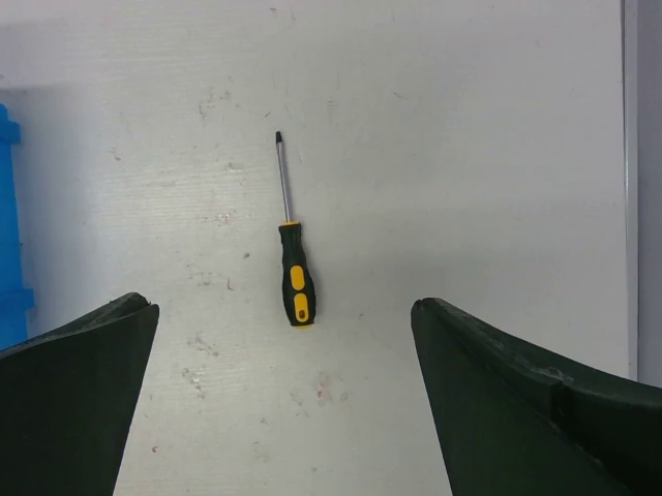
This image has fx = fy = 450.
From where this photo was taken, how far away is point (10, 126)? 33.4 centimeters.
Guess how far point (87, 355) is from the lens. 9.7 centimeters.
camera to point (438, 125) distance pls 37.1 centimeters.
Camera-to-point (398, 120) range? 36.8 centimeters.
